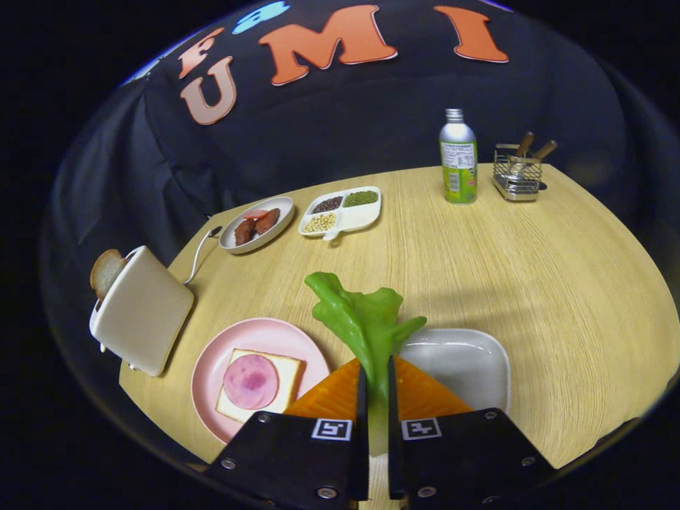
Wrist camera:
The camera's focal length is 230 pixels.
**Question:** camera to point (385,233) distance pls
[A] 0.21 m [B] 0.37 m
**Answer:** [B]

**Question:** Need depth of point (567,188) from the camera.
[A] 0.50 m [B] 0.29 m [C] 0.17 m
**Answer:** [B]

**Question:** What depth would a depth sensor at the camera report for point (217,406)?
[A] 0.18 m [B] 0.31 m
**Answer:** [A]

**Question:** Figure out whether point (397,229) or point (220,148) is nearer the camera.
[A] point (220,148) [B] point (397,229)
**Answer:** [B]

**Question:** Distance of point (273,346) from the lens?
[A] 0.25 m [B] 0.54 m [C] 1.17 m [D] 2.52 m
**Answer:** [A]

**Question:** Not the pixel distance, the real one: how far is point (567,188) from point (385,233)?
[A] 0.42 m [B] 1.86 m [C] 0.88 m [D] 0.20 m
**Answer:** [A]

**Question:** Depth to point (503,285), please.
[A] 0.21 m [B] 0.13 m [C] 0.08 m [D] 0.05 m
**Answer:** [A]

